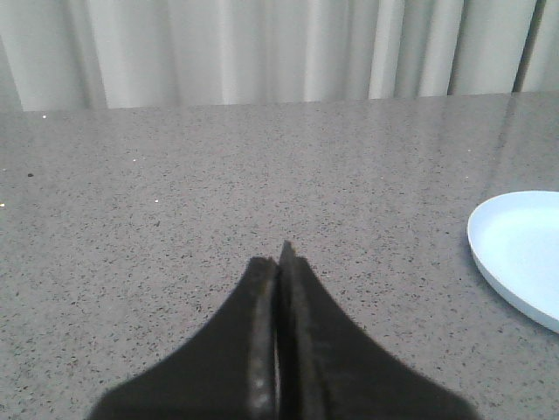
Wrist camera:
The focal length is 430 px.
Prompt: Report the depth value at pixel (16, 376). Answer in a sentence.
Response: Pixel (16, 376) sits 272 mm from the camera.

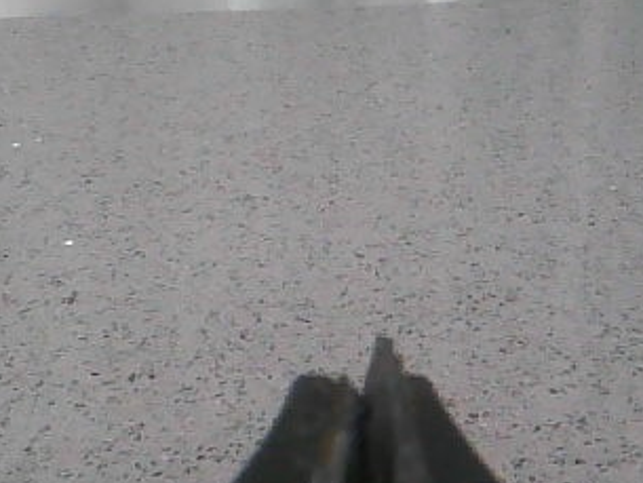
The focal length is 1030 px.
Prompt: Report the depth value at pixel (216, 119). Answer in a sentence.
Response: Pixel (216, 119) sits 544 mm from the camera.

